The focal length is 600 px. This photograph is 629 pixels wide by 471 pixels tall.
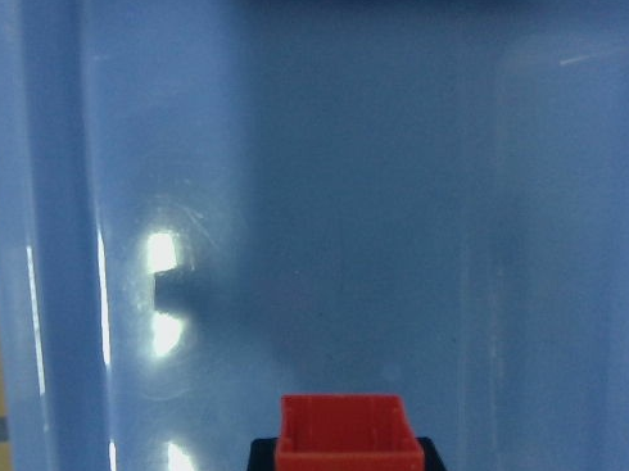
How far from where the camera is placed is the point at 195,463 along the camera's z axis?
0.223 meters

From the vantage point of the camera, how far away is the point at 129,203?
8.17 inches

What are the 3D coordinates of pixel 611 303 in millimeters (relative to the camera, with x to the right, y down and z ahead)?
(118, 27, 240)

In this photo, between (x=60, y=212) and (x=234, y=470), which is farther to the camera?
(x=234, y=470)

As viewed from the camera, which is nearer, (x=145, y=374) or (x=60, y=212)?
(x=60, y=212)

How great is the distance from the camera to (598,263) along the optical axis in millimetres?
237

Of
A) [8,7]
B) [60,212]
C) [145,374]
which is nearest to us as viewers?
[8,7]

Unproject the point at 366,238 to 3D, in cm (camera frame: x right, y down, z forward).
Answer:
(1.9, 0.1, 22.2)

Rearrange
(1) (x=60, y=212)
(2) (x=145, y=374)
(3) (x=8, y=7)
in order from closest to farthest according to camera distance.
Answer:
1. (3) (x=8, y=7)
2. (1) (x=60, y=212)
3. (2) (x=145, y=374)

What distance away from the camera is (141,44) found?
201 mm

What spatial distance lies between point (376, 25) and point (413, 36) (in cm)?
1.4

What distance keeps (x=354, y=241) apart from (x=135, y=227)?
3.13 inches

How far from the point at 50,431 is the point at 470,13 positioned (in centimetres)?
20.3

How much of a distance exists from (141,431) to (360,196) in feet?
0.393

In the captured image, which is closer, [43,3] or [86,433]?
[43,3]

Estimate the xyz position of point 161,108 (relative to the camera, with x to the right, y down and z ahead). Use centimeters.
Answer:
(-5.3, -4.4, 20.5)

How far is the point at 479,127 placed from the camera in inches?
8.77

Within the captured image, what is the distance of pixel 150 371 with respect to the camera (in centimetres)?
21.6

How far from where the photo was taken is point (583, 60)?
0.739 feet

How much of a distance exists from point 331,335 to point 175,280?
62 mm

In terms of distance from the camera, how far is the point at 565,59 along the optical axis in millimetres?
224

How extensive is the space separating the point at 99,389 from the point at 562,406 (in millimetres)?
182

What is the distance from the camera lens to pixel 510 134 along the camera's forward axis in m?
0.225
